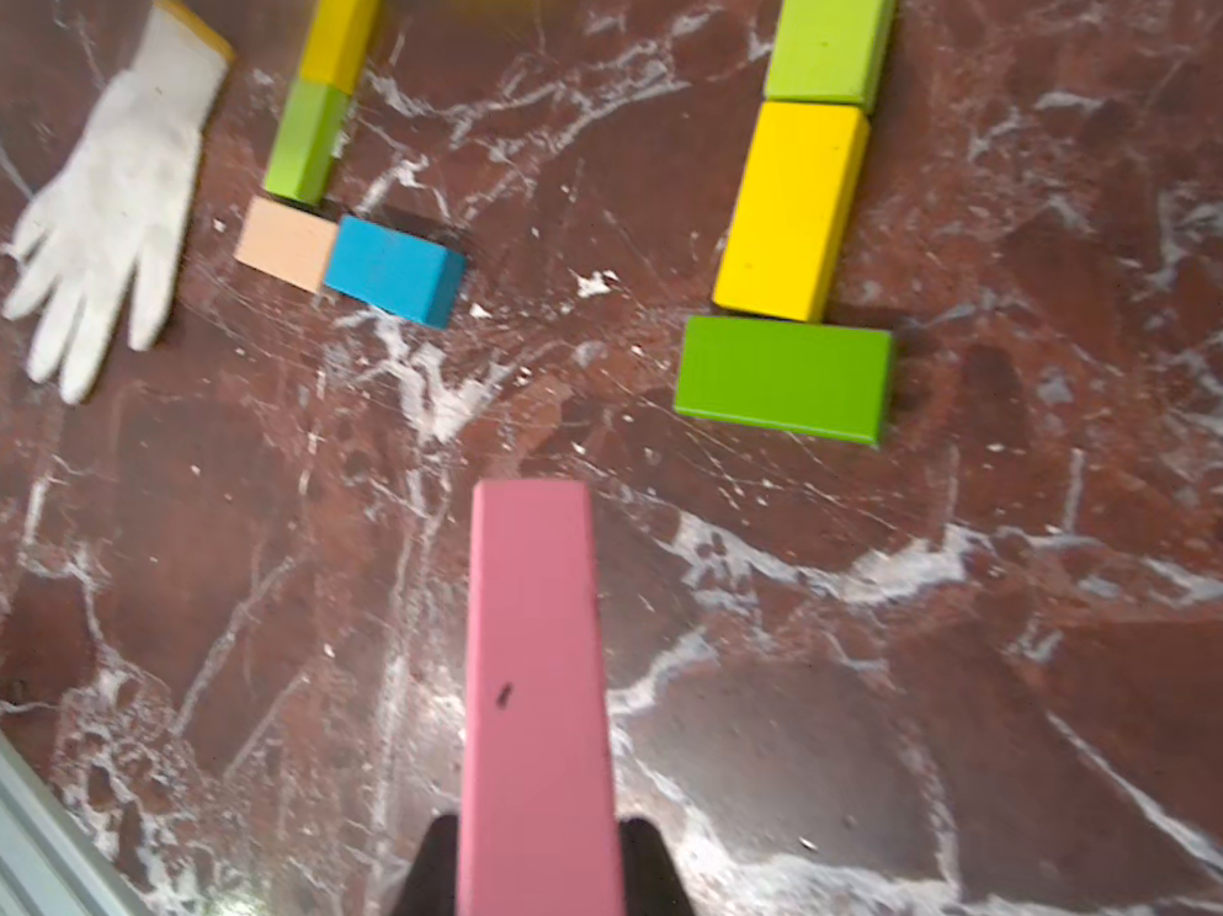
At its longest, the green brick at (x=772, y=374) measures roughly 0.060m.
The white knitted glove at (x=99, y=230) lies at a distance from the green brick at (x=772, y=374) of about 0.386m.
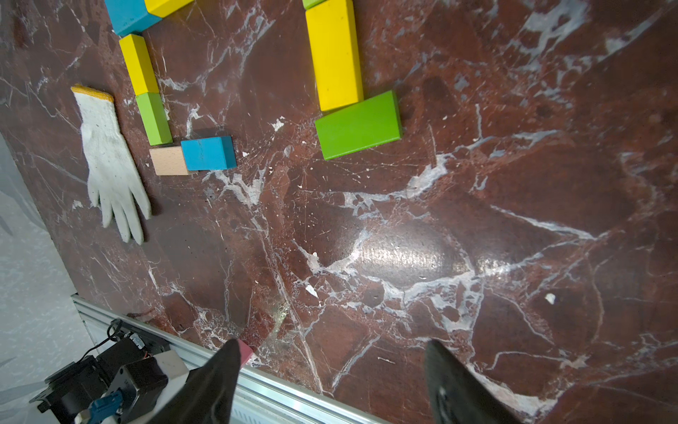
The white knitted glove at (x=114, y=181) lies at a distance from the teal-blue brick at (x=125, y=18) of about 0.214m.
